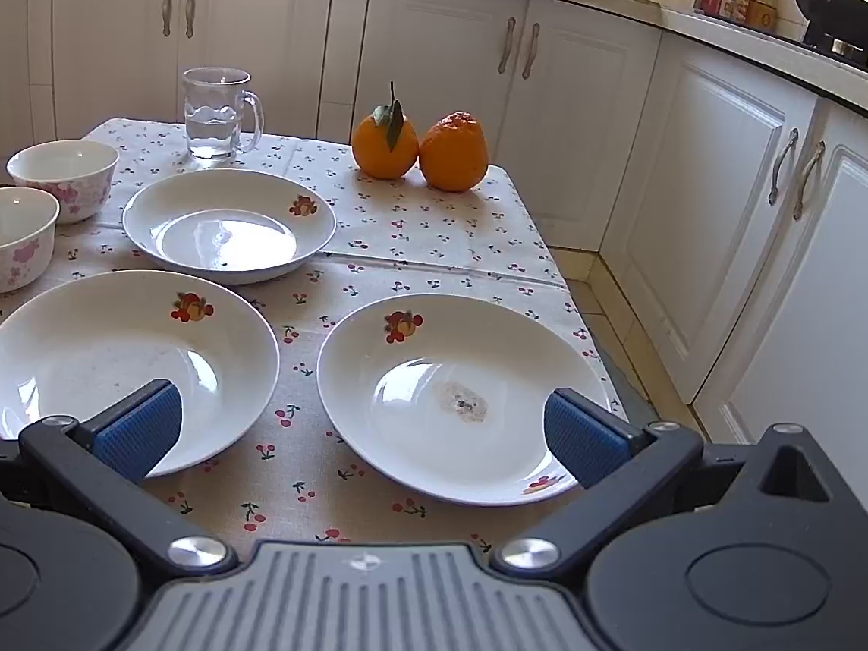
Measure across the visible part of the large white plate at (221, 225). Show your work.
Real size ≈ 18.0 cm
Edge pixels: (123, 226), (335, 226)
Size in pixels = 335 - 123 = 212 px
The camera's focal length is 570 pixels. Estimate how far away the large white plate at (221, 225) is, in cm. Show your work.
Distance = focal length * real size / size in pixels = 570 * 18.0 / 212 = 48.4 cm
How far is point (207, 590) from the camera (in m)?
0.049
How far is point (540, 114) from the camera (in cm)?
137.0
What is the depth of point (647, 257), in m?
1.286
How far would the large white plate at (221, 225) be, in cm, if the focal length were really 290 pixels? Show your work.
Distance = focal length * real size / size in pixels = 290 * 18.0 / 212 = 24.6 cm
